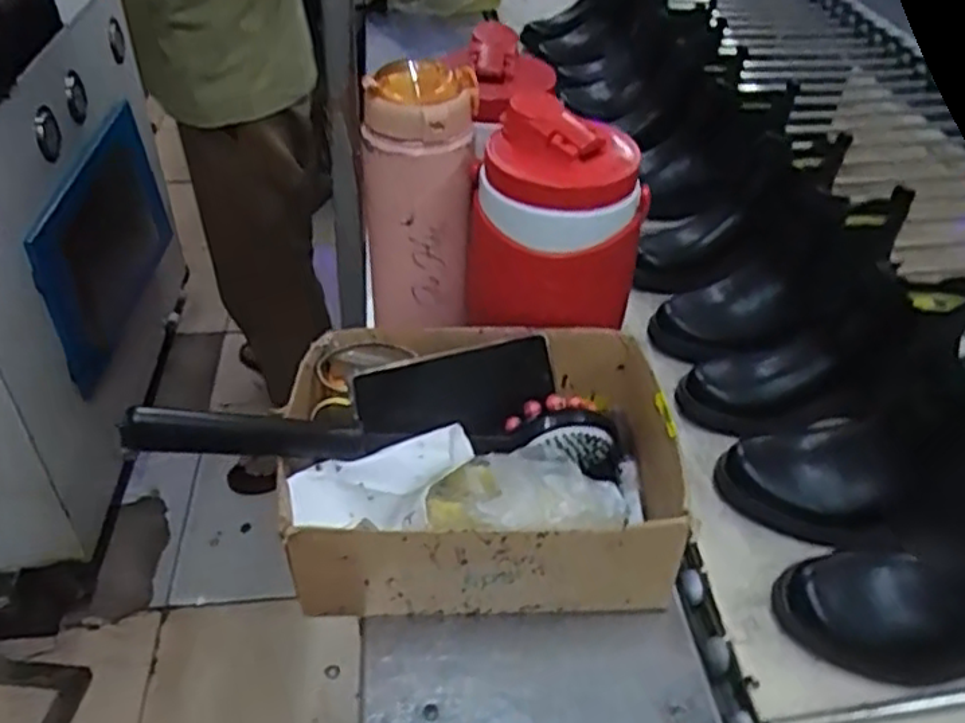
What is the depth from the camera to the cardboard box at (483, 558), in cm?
60.8
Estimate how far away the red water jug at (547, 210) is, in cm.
68.6
